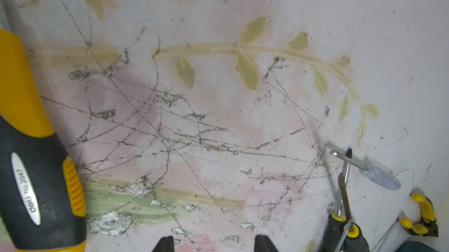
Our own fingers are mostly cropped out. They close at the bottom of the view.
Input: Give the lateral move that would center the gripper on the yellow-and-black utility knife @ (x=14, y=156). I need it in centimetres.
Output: 10 cm to the left.
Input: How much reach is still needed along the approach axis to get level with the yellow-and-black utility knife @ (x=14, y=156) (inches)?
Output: About 1 in along the axis.
